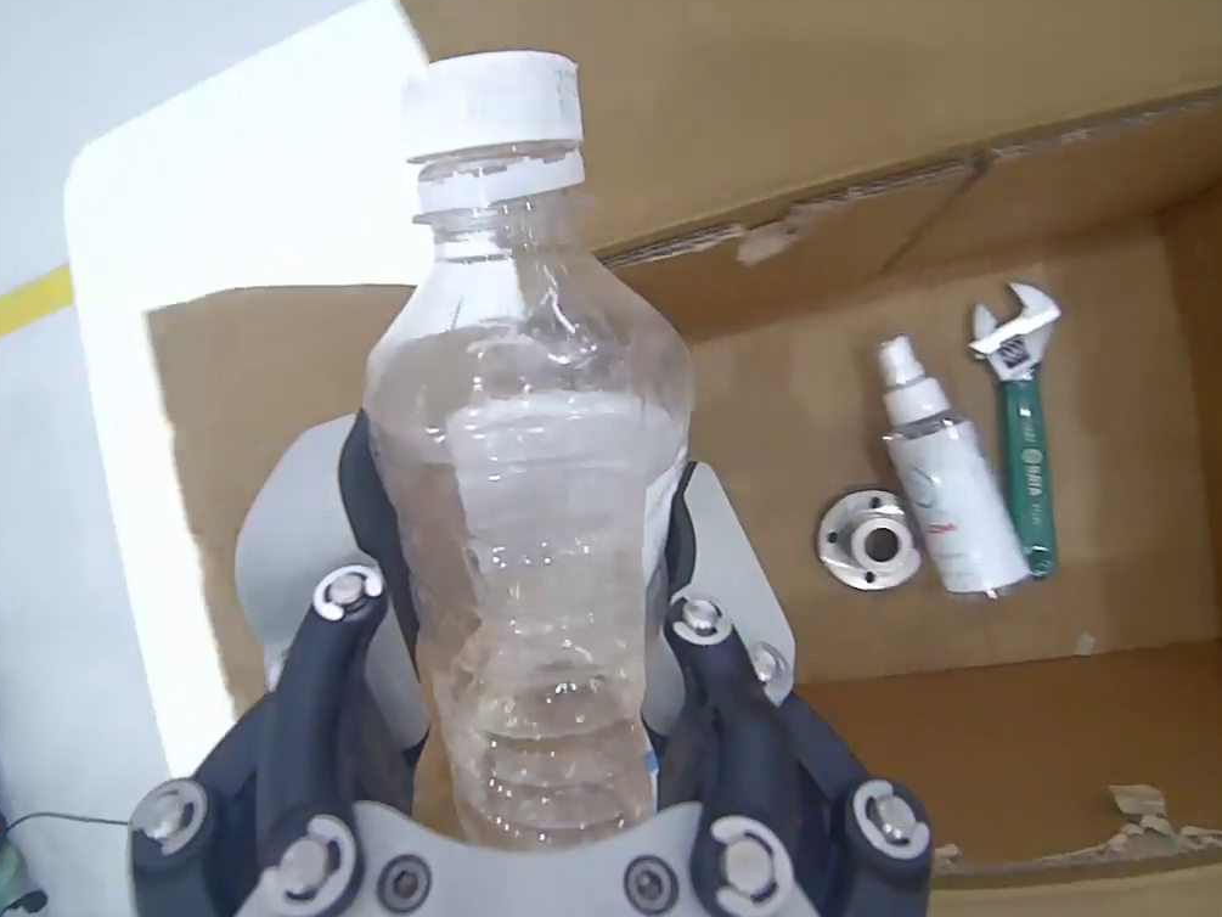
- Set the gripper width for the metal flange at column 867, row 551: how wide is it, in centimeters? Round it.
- Roughly 5 centimeters
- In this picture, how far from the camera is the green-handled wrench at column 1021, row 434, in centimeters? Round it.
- Roughly 29 centimeters
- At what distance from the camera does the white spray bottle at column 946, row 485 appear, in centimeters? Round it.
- Roughly 28 centimeters
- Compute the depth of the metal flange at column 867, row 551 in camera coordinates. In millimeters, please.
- Roughly 312 millimeters
